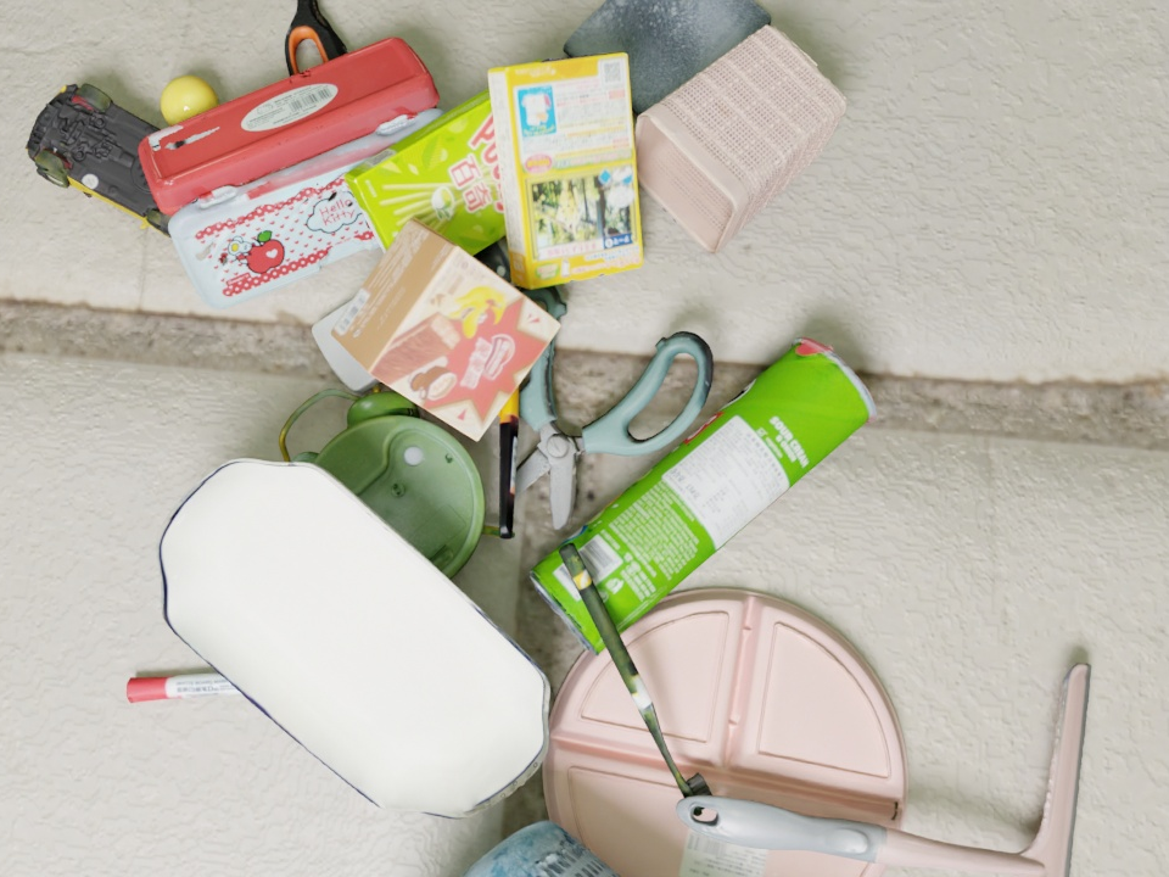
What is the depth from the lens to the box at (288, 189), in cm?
76.1
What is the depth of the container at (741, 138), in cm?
74.1
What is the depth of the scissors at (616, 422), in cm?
73.0
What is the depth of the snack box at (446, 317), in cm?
70.4
